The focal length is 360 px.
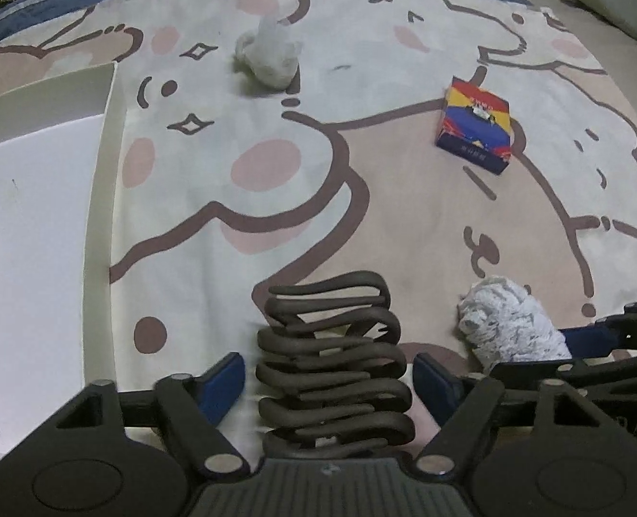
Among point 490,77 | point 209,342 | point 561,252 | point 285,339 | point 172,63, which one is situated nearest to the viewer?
point 285,339

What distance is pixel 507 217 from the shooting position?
0.237 m

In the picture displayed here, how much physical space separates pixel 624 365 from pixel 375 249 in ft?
0.494

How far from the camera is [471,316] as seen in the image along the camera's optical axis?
183 millimetres

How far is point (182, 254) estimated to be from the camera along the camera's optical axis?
0.655ft

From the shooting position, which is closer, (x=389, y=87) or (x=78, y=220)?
(x=78, y=220)

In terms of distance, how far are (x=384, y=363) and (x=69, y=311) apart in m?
0.181

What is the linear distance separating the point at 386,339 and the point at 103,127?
20.8 centimetres

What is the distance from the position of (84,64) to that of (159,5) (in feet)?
0.366

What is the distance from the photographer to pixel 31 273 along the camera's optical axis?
0.592 ft

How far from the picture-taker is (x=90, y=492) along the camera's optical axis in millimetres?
43

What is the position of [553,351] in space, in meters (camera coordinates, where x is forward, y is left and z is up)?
(0.154, -0.123, -0.048)

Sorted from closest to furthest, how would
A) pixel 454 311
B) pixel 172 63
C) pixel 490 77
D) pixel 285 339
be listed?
pixel 285 339 → pixel 454 311 → pixel 172 63 → pixel 490 77

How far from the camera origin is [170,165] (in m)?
0.230

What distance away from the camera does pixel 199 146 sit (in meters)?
0.239

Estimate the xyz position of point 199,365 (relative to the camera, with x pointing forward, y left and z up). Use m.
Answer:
(0.173, 0.062, -0.055)

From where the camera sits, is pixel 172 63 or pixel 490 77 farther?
pixel 490 77

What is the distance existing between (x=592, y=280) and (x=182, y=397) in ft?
0.934

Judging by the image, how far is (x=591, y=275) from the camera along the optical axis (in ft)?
0.731

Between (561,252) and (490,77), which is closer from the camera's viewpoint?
(561,252)

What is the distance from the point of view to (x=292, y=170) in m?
0.233

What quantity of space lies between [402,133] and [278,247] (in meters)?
0.136

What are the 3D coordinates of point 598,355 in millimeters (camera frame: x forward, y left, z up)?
(150, -157, -52)
